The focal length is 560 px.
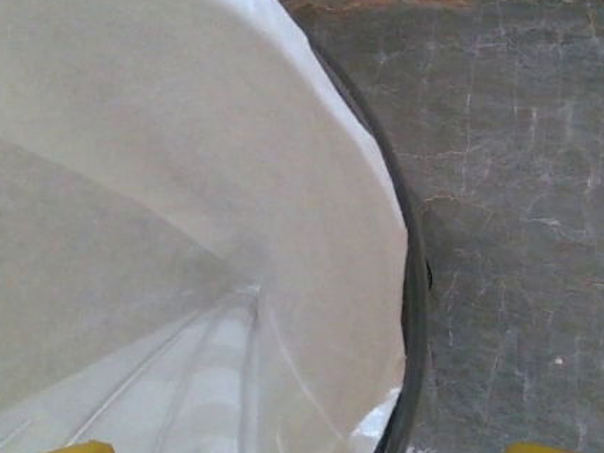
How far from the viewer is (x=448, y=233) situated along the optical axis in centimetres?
23.5

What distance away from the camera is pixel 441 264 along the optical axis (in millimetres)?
235

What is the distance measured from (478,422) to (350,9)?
0.187 metres

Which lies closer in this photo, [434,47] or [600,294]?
[600,294]

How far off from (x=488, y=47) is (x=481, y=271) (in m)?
0.093

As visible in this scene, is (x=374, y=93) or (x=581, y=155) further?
(x=374, y=93)

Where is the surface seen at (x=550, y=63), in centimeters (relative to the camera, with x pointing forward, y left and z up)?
(22.7, -10.1, 6.6)

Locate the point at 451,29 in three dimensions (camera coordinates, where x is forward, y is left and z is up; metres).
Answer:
(0.238, -0.063, 0.083)

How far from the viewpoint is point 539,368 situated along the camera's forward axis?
8.76 inches

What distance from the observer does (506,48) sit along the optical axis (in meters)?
0.232

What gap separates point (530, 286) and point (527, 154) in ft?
0.177

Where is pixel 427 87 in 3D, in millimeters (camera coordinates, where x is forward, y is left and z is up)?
(240, -53, 59)

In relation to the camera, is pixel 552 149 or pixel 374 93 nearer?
pixel 552 149

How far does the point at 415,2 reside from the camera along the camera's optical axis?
0.243 meters

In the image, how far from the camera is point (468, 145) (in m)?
0.234

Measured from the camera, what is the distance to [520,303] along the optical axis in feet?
0.740

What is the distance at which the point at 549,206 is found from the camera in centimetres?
22.5

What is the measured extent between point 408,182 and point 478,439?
0.113 m

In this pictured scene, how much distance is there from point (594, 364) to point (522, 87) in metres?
0.116

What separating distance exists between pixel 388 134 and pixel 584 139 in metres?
0.079

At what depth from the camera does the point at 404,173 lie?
239 millimetres
